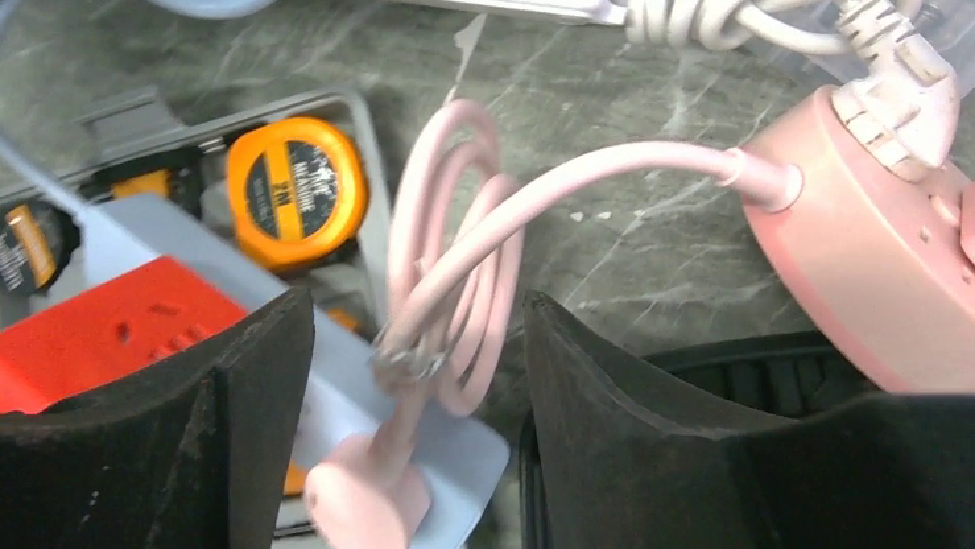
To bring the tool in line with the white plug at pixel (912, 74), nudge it right.
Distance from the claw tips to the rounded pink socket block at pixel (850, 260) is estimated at 10.5 centimetres.
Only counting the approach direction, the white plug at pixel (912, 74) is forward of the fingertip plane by 4.1 centimetres.
